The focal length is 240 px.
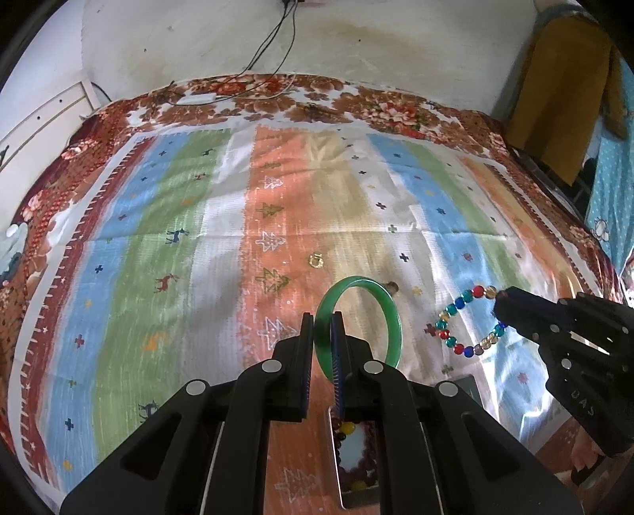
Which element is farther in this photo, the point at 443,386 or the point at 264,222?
the point at 264,222

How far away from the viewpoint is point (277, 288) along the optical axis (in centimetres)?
29.3

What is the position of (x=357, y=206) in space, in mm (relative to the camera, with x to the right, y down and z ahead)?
(63, -96, 411)

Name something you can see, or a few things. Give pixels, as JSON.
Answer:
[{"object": "gold ring", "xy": [316, 260]}, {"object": "green bangle", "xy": [396, 329]}, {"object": "open metal tin", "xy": [359, 504]}, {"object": "beaded bracelet", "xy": [460, 303]}]

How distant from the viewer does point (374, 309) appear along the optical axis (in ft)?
0.965

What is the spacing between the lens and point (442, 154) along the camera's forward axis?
678mm

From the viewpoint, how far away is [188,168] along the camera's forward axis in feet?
1.386

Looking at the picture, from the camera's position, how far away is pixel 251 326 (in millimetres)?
255

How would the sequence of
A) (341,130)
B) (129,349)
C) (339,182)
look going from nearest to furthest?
(129,349)
(339,182)
(341,130)

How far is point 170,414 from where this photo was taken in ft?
0.155

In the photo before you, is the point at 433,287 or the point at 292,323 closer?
the point at 292,323

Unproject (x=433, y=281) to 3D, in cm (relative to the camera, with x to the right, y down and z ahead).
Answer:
(16.6, 3.0, 33.4)

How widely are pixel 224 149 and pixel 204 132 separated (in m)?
0.144

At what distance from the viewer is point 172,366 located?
204 mm

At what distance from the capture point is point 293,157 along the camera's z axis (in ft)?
1.611

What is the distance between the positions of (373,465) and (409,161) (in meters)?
0.650

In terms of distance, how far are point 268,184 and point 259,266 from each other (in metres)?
0.181

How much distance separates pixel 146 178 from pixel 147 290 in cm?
28.8
